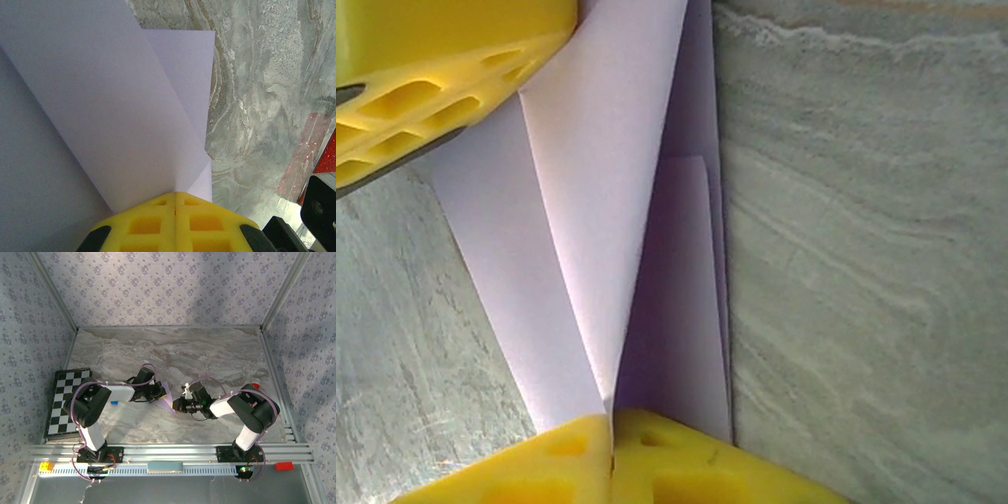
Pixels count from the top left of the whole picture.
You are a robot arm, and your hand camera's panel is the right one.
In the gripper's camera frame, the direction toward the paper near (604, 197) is up.
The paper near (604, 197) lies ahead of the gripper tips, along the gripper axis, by twenty millimetres.
